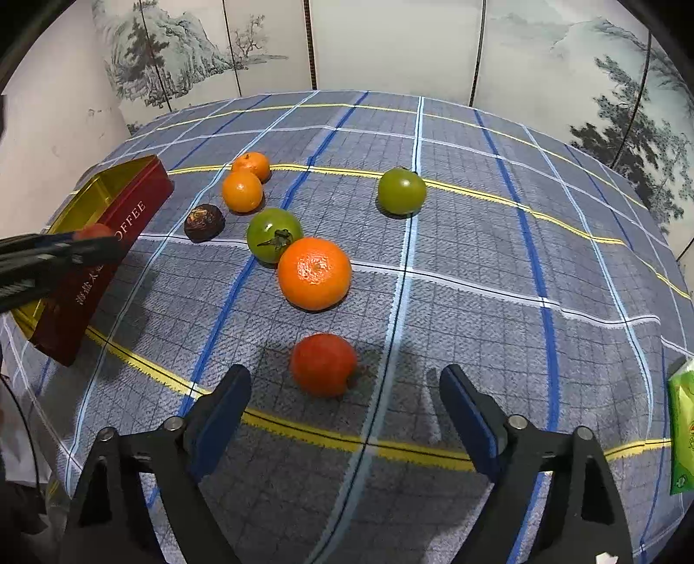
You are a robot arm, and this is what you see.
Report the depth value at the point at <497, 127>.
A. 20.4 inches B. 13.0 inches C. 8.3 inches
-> B. 13.0 inches
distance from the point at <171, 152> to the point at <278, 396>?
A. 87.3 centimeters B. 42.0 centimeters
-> B. 42.0 centimeters
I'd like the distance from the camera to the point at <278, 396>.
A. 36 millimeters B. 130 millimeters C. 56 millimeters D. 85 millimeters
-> B. 130 millimeters
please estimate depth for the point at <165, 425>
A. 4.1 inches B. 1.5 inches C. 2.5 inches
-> C. 2.5 inches
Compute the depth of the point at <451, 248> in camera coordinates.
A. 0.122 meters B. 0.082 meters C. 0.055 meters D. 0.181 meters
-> D. 0.181 meters
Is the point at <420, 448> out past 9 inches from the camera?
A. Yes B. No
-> B. No
